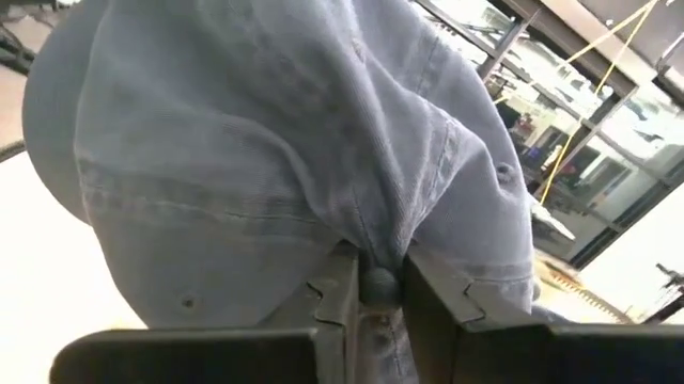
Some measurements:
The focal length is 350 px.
Q1. how far between the surface at x=517, y=16 and the surface at x=662, y=197
(Unit: centimetres) Round it. Just the number.
A1. 247

Q2. Can you tell how far the surface at x=517, y=16 is from the camera? (Unit: centimetres) Round it. Just the number.
A2. 349

Q3. Next, the distance between the surface at x=637, y=43 and the surface at x=586, y=46. (Unit: centimetres) Round it. Just the number.
A3. 42

Q4. In this image, which is closer: the surface at x=586, y=46 or the surface at x=167, y=16?
A4. surface at x=167, y=16

Q5. Camera distance of the surface at x=662, y=197? (Unit: centimetres) Round it. Just the number.
A5. 366

